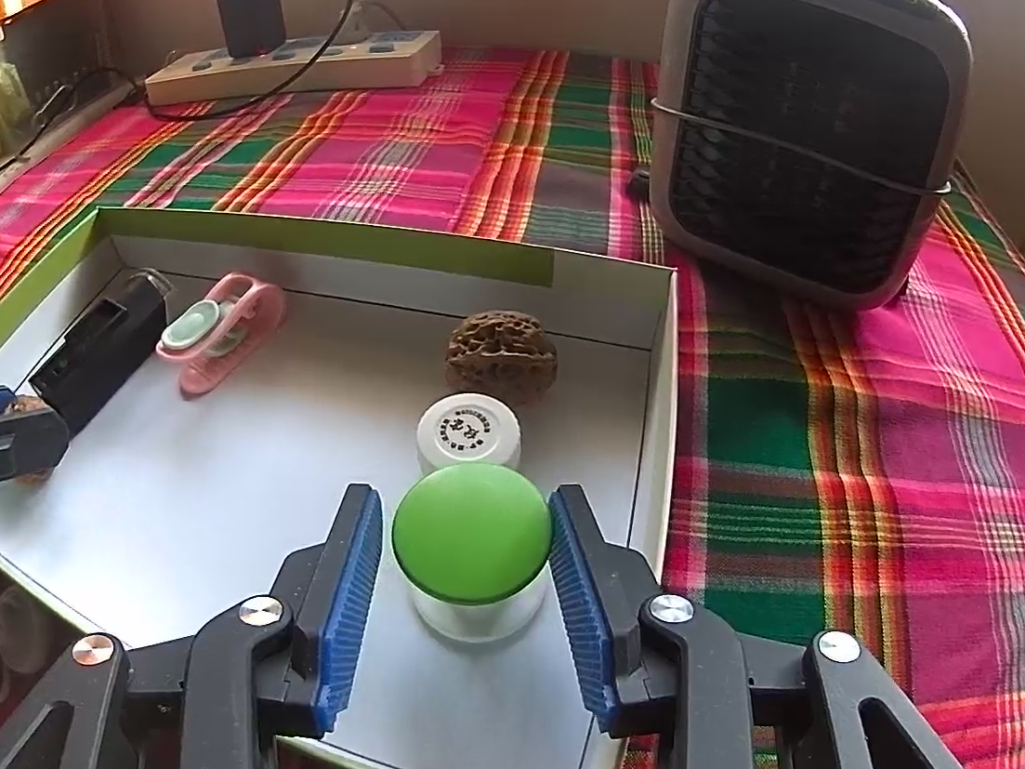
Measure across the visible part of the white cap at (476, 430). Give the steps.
Physical span: about 2.6 cm
Endpoints: (416, 435), (518, 428)
Apparent span = sqrt((518 - 416)^2 + (435 - 428)^2) = 102 px
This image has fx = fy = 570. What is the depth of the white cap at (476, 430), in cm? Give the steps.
Depth = focal length * physical span / apparent span = 570 * 2.6 / 102 = 14.5 cm
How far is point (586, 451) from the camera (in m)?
0.160
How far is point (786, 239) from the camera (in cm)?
18.2
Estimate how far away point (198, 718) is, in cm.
5.4
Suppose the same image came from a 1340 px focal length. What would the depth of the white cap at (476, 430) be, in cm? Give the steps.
Depth = focal length * physical span / apparent span = 1340 * 2.6 / 102 = 34.2 cm
